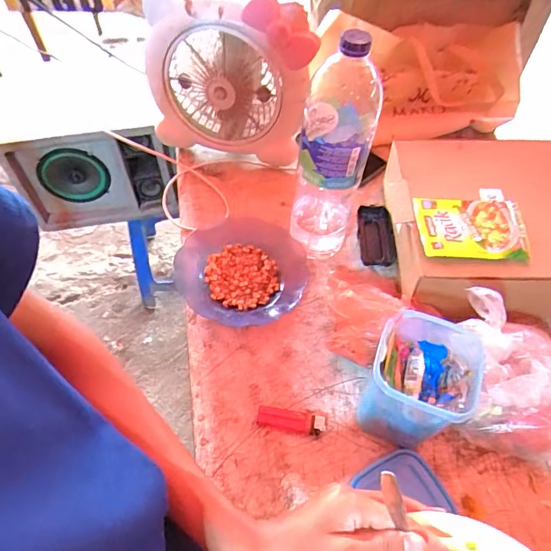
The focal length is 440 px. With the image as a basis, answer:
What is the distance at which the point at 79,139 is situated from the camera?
1016 mm

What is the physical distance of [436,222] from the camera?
59.2 centimetres

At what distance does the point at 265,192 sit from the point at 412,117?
347 millimetres

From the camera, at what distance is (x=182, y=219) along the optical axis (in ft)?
2.303

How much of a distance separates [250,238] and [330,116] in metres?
0.216

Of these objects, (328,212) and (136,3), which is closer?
(328,212)

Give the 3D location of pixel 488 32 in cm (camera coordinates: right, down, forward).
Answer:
(41.5, -47.4, 85.4)

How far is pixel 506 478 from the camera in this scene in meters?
0.504

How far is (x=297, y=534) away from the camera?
0.319 metres

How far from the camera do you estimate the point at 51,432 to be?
0.247 metres

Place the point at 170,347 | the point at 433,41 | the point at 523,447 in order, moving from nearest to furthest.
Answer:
the point at 523,447 → the point at 433,41 → the point at 170,347

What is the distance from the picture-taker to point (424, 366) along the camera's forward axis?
1.560 feet

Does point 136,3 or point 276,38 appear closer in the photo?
point 276,38

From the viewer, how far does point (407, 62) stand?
0.876m

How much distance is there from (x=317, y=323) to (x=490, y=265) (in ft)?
0.772

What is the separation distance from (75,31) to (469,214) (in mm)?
1703

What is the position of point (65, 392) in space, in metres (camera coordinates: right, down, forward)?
(-0.133, 0.074, 0.278)

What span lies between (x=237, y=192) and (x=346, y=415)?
416 millimetres

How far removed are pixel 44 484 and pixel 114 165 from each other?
0.980 meters

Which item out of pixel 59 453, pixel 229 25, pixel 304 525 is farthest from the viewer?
pixel 229 25

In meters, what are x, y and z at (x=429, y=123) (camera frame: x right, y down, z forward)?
(0.301, -0.298, 0.856)

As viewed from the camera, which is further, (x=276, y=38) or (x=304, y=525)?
(x=276, y=38)

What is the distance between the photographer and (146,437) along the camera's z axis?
1.105 ft
